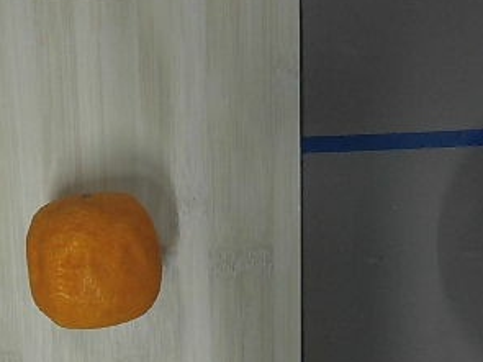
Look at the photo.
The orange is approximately 6.9 cm in width.
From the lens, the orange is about 37.9 cm away.
